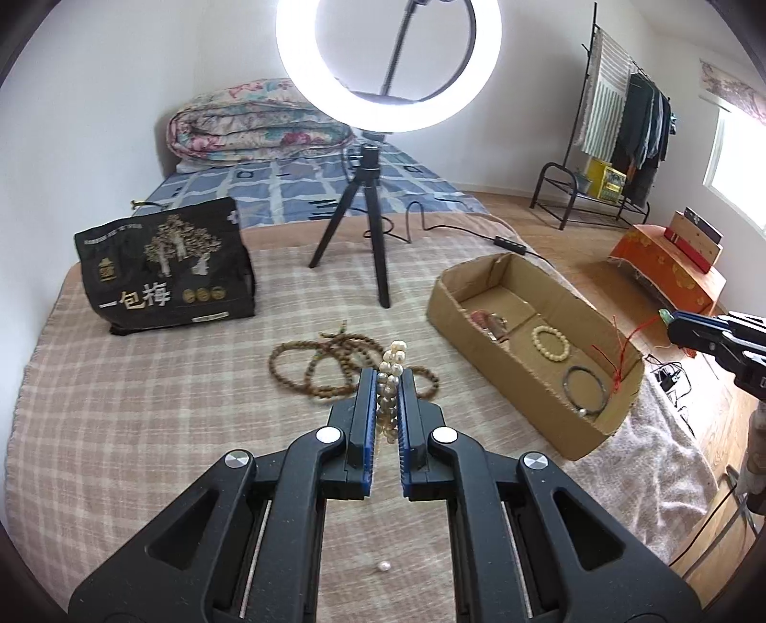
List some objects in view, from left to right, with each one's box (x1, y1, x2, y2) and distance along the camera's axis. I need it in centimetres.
- black snack bag: [75, 197, 256, 335]; 27.8 cm
- floral folded quilt: [167, 79, 354, 166]; 83.7 cm
- cardboard box: [427, 254, 644, 461]; 42.5 cm
- yellow box: [586, 158, 627, 204]; 156.9 cm

